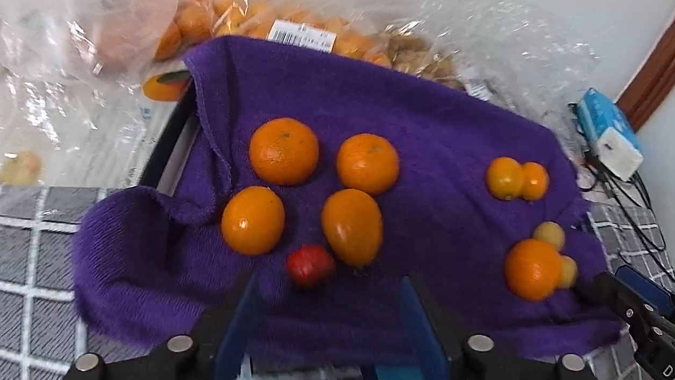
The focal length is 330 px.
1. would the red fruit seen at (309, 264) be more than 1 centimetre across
yes
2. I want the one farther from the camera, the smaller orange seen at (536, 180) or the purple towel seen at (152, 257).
The smaller orange, by depth.
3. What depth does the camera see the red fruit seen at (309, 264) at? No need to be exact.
About 15 centimetres from the camera.
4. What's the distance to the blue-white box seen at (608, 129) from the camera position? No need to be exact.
The camera is 33 centimetres from the blue-white box seen at (608, 129).
